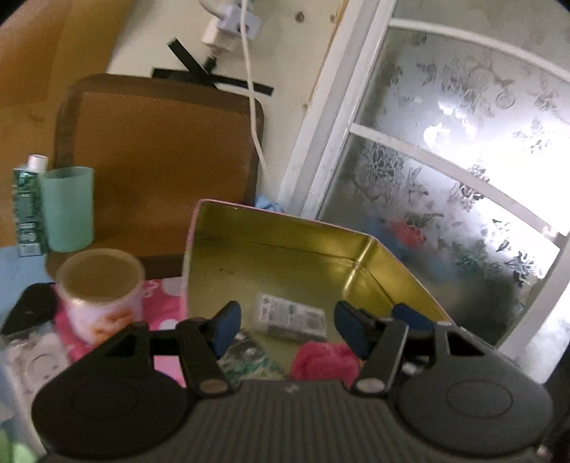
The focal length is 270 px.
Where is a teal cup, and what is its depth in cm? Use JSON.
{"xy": [68, 208], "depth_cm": 25.5}
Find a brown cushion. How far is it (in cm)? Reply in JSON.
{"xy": [160, 160], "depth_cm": 37.4}
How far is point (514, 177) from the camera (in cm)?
30.5
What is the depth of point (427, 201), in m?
0.430
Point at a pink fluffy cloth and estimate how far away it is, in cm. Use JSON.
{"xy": [326, 360], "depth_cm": 21.1}
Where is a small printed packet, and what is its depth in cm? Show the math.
Location: (292, 317)
Endpoints: (253, 311), (326, 329)
Span in the image = √((326 - 253)² + (329 - 311)²) = 75 px
Real span ≈ 8.3 cm
Distance = focal length · real span / span in the image = 270 · 8.3 / 75 = 29.9 cm
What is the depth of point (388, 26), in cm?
41.5
